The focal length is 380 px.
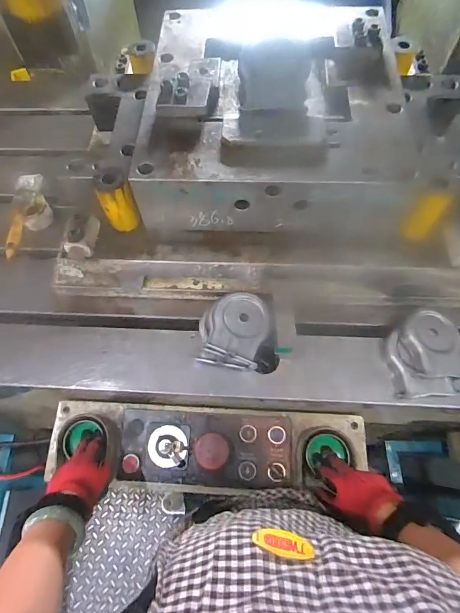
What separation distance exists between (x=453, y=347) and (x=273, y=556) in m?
0.525

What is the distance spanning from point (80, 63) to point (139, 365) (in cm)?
83.4

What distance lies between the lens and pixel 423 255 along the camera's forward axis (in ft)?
1.952

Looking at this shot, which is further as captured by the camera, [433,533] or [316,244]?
[316,244]

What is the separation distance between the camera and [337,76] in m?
0.576

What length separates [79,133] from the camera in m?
1.080

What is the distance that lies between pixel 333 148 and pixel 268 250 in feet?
0.572

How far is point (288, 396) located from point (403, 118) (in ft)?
1.581

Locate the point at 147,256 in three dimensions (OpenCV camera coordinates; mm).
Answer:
(-136, -82, 610)

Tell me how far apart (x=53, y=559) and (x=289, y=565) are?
285mm

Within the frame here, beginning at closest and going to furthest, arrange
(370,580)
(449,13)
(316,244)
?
(370,580) → (316,244) → (449,13)

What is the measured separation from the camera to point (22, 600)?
0.366 meters

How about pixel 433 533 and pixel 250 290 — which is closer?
pixel 433 533

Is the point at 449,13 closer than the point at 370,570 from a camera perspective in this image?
No

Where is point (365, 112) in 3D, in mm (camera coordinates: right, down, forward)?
(192, -275, 539)

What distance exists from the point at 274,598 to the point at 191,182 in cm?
44.5

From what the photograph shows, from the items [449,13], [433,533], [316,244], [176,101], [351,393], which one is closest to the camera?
[433,533]

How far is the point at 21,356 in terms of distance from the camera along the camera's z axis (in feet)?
2.202

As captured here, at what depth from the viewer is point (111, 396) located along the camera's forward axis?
66.9 cm

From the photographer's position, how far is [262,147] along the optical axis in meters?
0.500

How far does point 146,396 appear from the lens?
0.673 metres

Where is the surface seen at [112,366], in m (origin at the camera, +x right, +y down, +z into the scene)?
(-0.213, 0.107, 0.675)

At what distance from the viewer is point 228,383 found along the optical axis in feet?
2.314
